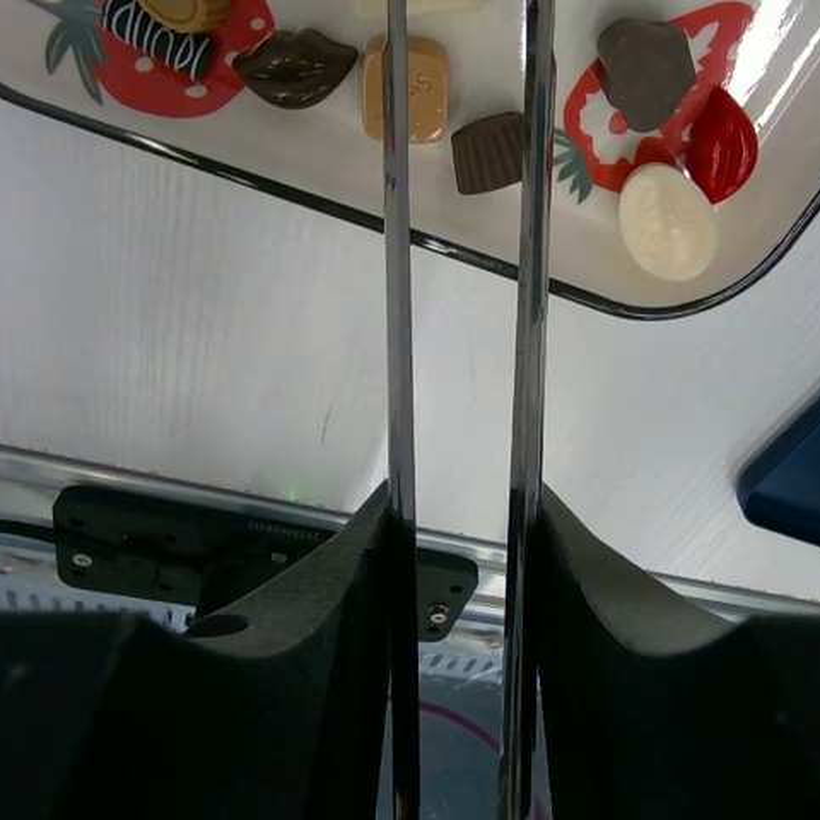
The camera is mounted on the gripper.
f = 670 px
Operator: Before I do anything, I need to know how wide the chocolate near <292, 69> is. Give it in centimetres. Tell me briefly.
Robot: 2.5 cm wide.
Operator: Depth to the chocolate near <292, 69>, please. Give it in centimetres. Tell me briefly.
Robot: Around 17.7 cm.
